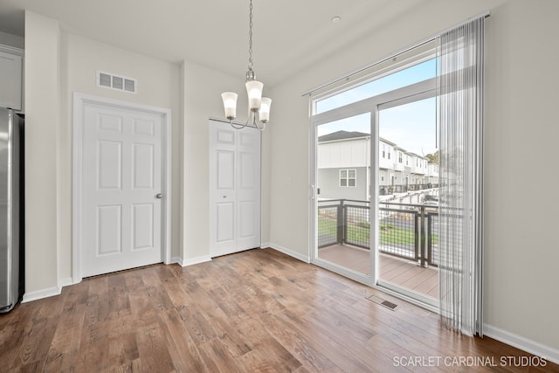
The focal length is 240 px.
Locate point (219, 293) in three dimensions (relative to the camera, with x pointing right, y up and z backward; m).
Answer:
(-0.65, -1.16, -2.58)

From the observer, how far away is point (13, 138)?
2215 mm

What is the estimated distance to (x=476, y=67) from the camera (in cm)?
185

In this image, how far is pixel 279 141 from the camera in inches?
161

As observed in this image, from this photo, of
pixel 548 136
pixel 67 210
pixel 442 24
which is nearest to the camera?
pixel 548 136

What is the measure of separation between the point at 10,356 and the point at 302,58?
3996 mm

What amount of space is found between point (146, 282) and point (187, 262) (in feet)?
2.08

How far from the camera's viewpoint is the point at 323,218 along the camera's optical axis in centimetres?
343

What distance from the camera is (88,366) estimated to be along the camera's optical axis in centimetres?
155

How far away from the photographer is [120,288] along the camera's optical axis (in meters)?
2.66

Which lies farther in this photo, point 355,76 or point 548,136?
point 355,76

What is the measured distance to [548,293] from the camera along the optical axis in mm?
1619

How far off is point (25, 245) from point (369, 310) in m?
3.42

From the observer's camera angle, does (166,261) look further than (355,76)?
Yes

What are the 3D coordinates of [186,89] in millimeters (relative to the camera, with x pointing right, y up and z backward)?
(-1337, 1394, -3404)

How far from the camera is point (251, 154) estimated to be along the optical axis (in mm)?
4164

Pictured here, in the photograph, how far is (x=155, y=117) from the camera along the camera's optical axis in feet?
11.1

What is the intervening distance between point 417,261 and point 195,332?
7.47 feet

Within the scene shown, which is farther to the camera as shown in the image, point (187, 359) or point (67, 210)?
point (67, 210)

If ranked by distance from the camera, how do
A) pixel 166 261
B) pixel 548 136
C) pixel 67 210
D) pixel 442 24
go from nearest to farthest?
pixel 548 136 → pixel 442 24 → pixel 67 210 → pixel 166 261

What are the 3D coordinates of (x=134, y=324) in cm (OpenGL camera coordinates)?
(-123, -117, -201)

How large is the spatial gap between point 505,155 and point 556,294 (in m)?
0.99

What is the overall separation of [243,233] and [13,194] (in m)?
2.75
